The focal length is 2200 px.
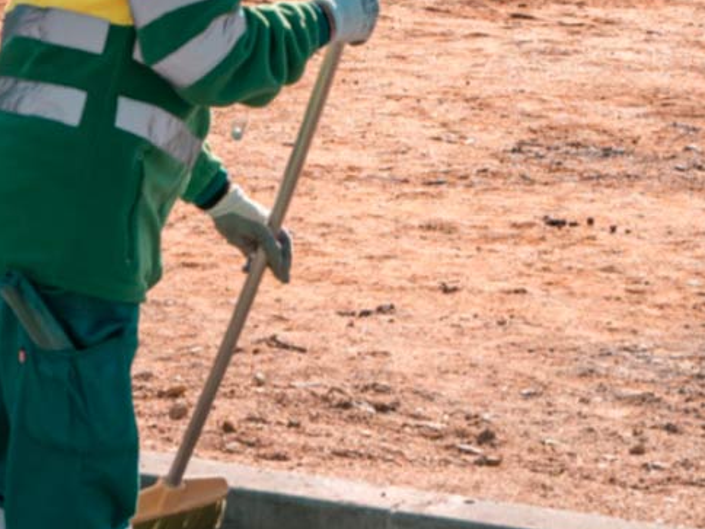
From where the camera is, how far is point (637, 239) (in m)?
8.25

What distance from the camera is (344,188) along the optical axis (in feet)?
30.1

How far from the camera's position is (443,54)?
38.3 ft

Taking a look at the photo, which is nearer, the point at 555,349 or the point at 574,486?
the point at 574,486

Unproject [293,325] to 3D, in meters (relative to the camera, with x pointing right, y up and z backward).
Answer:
(-0.19, -0.20, -7.04)

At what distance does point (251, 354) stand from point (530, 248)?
177 cm

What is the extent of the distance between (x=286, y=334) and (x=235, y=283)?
726 mm

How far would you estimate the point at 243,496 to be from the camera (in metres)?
4.99

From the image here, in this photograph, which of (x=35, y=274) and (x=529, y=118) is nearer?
(x=35, y=274)

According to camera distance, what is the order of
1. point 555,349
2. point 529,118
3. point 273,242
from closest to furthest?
point 273,242
point 555,349
point 529,118

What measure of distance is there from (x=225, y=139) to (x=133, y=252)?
6.45 metres

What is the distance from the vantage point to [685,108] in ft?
34.3

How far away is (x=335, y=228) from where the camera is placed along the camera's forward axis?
8494 millimetres

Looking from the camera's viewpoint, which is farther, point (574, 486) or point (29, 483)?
point (574, 486)

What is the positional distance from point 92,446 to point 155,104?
0.57 m

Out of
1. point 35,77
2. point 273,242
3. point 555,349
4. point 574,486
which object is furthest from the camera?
point 555,349

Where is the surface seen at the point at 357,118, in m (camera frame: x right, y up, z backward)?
(0.02, 0.69, -10.40)

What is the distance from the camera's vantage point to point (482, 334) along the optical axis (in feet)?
22.9

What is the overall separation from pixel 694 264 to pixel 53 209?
4664mm

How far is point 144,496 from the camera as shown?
4705 mm

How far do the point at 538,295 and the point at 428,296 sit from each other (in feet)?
1.22

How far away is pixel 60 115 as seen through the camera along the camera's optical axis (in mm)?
3561

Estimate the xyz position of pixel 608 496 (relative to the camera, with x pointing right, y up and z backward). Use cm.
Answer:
(63, -58, -545)
